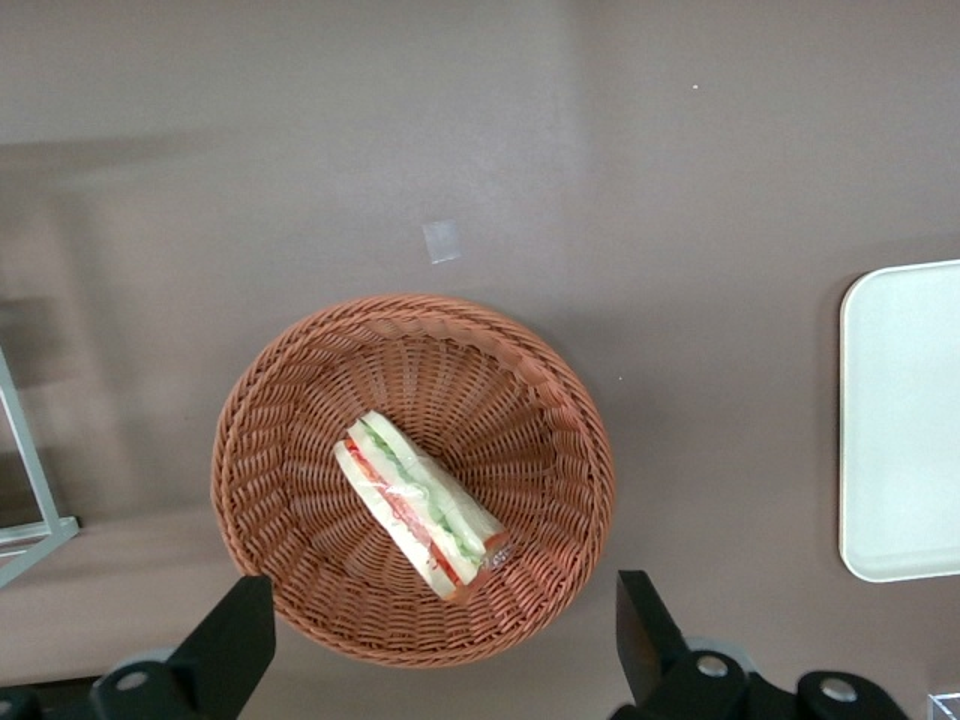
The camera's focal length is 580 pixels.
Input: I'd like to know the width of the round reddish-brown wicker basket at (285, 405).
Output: 29.5 centimetres.
